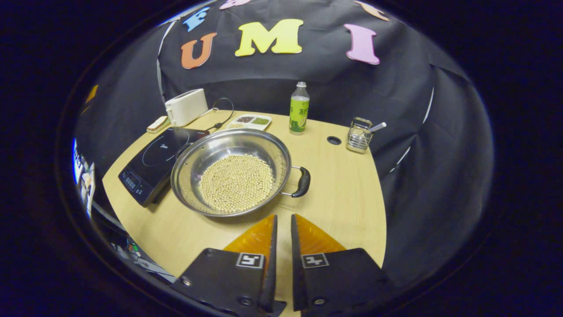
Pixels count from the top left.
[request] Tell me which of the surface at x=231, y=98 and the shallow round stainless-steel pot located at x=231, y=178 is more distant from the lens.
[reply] surface at x=231, y=98
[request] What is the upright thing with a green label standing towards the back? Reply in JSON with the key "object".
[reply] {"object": "bottle"}
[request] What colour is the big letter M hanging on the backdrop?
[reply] The letter M is yellow.
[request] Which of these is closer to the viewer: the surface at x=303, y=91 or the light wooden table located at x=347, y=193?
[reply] light wooden table located at x=347, y=193
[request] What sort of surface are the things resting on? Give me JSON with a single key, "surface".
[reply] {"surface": "light wooden table"}
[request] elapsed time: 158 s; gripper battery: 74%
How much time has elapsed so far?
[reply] 158 seconds
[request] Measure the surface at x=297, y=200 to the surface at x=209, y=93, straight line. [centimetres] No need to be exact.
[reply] 87
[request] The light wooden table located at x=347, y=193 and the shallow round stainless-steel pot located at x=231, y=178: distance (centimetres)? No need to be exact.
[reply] 30
